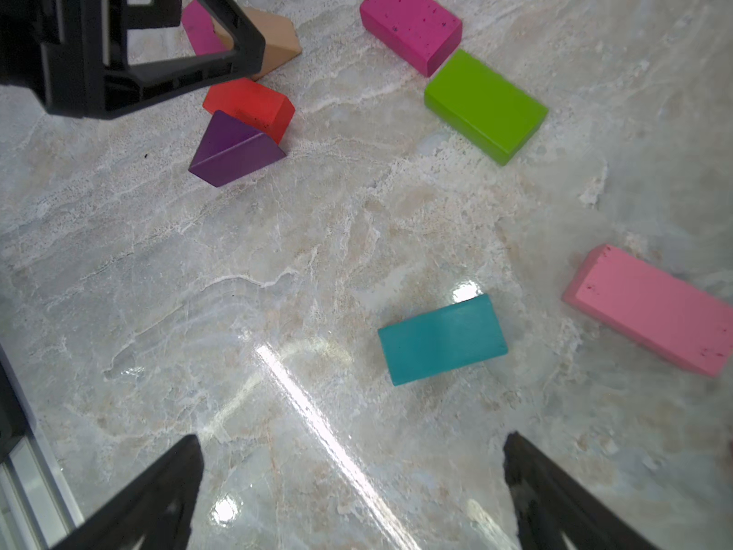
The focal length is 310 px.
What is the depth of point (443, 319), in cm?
16.2
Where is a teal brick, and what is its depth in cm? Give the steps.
Position in the image: (441, 339)
Opposite edges: (386, 359), (498, 322)
Size in the image = √((498 - 386)² + (359 - 322)²) = 118 px
True size ≈ 6.1 cm
Distance from the camera = focal length · true size / size in the image = 310 · 6.1 / 118 = 16.0 cm
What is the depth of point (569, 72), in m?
0.174
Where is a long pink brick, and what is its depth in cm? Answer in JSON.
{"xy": [657, 310], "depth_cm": 14.1}
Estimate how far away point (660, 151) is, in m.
0.159
